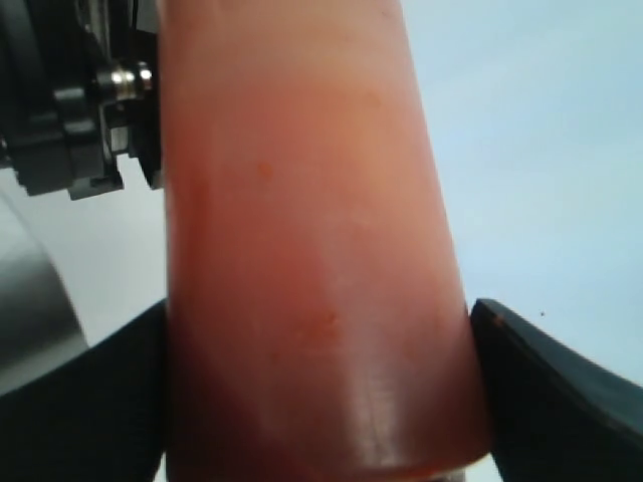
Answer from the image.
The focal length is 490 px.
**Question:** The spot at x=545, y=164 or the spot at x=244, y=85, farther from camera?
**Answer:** spot at x=545, y=164

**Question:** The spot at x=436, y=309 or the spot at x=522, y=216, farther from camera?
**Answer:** spot at x=522, y=216

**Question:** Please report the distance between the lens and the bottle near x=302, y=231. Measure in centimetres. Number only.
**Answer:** 9.2

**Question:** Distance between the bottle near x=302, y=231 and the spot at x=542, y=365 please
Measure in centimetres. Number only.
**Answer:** 4.9

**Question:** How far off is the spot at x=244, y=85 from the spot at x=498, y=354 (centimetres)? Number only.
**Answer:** 7.7

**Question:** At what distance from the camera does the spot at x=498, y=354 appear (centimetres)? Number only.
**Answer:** 10.3

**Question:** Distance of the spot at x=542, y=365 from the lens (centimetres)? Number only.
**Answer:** 9.0

